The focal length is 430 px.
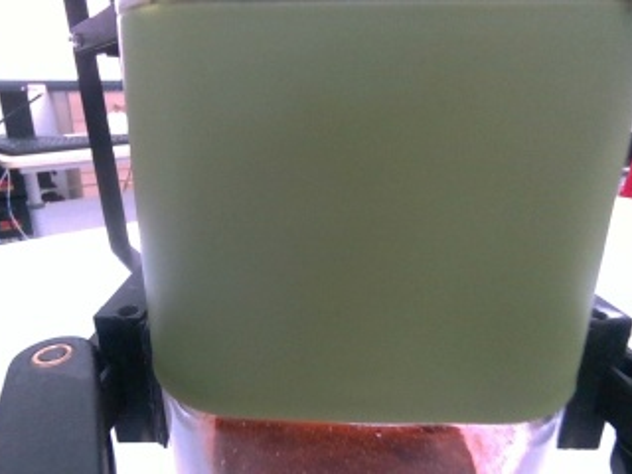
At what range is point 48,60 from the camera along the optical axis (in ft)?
4.034

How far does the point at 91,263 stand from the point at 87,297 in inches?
2.13

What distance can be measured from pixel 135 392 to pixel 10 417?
0.028 meters

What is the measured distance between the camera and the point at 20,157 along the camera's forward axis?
1006 mm

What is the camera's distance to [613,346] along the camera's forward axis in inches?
3.24

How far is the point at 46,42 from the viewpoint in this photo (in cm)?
121.8

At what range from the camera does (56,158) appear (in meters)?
1.043

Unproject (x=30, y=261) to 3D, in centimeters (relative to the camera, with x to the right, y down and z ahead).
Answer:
(-20.0, 1.7, 28.9)

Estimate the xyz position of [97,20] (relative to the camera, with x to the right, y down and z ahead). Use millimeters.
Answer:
(-114, -113, 217)

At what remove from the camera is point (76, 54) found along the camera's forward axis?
0.269 meters

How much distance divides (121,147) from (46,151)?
0.639 feet

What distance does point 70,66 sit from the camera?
1.275 meters

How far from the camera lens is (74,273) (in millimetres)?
273

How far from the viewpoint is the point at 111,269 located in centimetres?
27.9

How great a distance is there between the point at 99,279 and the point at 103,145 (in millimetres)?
96

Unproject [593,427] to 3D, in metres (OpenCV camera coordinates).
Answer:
(0.055, 0.038, 0.088)

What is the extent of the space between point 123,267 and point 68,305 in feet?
0.185

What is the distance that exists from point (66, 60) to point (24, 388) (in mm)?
1507
